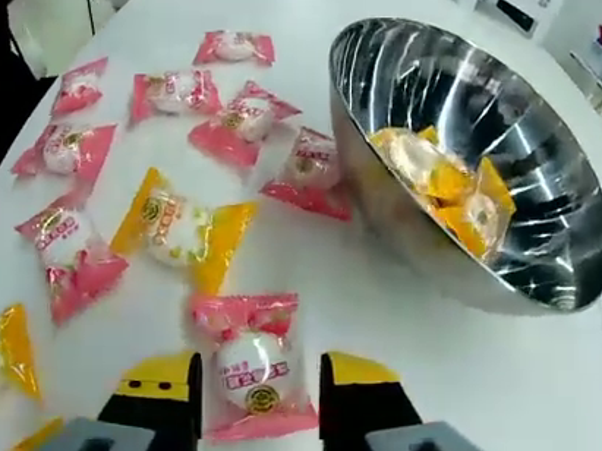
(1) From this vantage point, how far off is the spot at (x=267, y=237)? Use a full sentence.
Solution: The camera depth at the spot at (x=267, y=237) is 17.1 centimetres.
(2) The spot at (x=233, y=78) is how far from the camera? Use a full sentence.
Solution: The spot at (x=233, y=78) appears at a camera distance of 23.7 centimetres.
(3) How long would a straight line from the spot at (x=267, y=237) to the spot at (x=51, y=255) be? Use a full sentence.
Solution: The real-world distance between the spot at (x=267, y=237) and the spot at (x=51, y=255) is approximately 11.9 centimetres.
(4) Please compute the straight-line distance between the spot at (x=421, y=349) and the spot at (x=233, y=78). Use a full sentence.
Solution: In the real scene, the spot at (x=421, y=349) and the spot at (x=233, y=78) are separated by 24.4 centimetres, point to point.
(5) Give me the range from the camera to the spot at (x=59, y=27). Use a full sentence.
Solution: The camera sees the spot at (x=59, y=27) at a depth of 102.9 centimetres.
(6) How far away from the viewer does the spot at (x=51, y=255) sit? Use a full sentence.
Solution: From where the picture was taken, the spot at (x=51, y=255) is about 12.0 centimetres away.
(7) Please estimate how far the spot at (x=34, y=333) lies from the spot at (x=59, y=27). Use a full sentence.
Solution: The straight-line distance between the spot at (x=34, y=333) and the spot at (x=59, y=27) is 186.1 centimetres.
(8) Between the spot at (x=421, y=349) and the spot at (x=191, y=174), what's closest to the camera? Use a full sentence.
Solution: Of the spot at (x=421, y=349) and the spot at (x=191, y=174), the lower depth value goes to the spot at (x=421, y=349).
